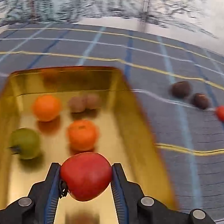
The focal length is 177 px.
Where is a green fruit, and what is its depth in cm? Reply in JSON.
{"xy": [26, 143], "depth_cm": 18.3}
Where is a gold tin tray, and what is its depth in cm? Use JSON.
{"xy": [145, 152], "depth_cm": 19.1}
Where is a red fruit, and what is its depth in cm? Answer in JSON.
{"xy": [86, 181], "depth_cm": 10.2}
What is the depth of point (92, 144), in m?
0.20
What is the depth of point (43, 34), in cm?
51.4
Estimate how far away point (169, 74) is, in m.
0.36
